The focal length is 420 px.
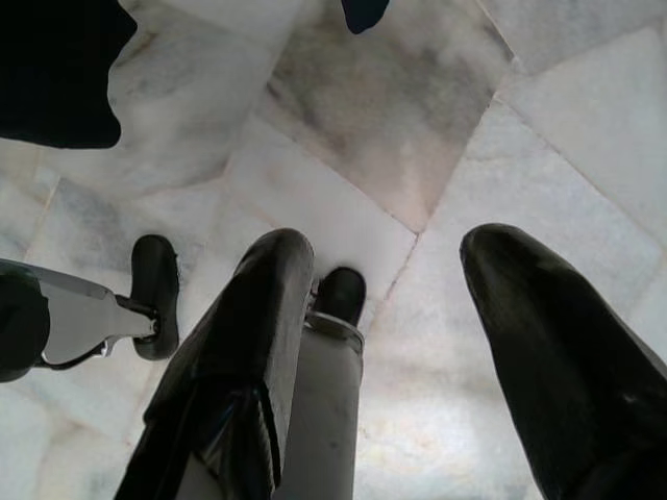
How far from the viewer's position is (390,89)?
23.49 inches

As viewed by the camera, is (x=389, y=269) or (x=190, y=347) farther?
(x=389, y=269)

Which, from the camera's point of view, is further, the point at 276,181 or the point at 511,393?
the point at 276,181

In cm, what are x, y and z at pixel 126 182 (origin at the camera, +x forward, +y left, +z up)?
(63.2, 31.5, 9.8)

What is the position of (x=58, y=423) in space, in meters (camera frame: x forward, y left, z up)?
(0.677, 0.448, -0.287)

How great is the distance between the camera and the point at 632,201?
587mm

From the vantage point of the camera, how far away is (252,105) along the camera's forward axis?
61.0 centimetres

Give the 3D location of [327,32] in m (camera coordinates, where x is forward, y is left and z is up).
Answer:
(0.595, 0.008, 0.307)

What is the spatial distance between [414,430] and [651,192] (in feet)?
1.60

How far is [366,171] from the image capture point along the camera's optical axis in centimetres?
60.9

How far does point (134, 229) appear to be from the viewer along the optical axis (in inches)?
25.19

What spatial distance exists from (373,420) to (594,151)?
508 mm

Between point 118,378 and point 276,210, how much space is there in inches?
14.60

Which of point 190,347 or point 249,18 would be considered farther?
point 249,18

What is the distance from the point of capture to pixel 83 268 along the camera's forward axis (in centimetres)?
65.3

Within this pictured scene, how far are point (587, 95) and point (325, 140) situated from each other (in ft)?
1.22

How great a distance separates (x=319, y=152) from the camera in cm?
61.0

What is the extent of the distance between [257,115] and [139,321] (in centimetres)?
32.9

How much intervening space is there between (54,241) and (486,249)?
0.73m

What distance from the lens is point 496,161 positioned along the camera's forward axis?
596 mm

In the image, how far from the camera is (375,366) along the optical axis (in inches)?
24.93
